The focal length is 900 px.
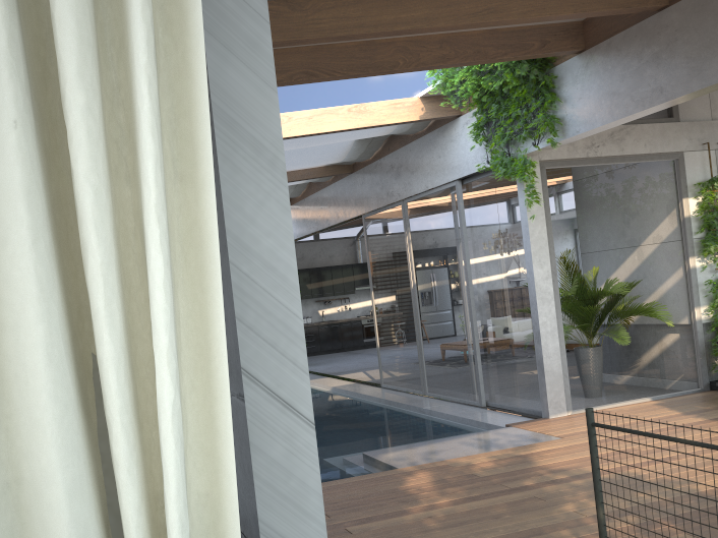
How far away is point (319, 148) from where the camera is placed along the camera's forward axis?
41.5 feet

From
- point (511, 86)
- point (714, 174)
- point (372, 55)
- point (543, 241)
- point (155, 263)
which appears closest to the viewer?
point (155, 263)

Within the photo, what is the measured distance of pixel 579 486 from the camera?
6161 millimetres

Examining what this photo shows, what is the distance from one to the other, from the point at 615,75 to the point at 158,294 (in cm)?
666

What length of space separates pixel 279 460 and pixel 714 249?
880cm

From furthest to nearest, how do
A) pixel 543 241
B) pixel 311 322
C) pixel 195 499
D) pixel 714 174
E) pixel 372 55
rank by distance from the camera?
pixel 311 322 → pixel 714 174 → pixel 543 241 → pixel 372 55 → pixel 195 499

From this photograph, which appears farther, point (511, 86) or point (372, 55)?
point (511, 86)

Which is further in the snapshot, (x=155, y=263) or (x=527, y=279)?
(x=527, y=279)

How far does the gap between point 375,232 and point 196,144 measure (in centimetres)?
1205

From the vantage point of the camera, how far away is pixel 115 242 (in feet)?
5.32

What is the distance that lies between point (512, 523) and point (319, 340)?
18.2 meters

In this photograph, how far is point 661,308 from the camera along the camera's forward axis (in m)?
9.71

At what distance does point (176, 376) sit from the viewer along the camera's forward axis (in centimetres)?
161

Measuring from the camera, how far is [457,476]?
22.8ft

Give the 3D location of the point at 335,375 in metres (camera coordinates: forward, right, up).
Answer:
(17.02, -0.45, -2.02)

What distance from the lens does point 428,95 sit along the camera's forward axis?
10282mm

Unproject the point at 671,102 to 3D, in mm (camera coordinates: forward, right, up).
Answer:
(6983, 2435, 1298)

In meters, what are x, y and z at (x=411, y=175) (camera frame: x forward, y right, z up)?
(12.08, 0.70, 1.25)

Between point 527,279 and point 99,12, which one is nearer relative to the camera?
point 99,12

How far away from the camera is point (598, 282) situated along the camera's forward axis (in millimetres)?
9485

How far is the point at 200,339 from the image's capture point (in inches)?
67.0

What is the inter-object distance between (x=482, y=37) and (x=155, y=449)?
21.5ft

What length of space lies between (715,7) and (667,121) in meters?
3.59
